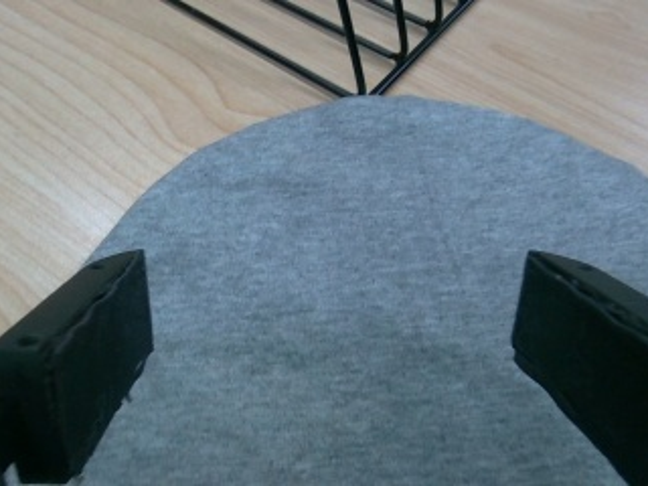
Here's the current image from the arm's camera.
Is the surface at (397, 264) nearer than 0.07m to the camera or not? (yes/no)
no
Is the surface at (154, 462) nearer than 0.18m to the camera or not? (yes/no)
yes
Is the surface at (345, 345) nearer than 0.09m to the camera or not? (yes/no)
no
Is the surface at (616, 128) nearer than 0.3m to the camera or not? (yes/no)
yes
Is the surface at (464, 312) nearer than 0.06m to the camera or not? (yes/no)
no
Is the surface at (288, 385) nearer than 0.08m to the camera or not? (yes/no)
no
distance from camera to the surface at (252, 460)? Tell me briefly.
The camera is 0.112m from the surface at (252, 460).
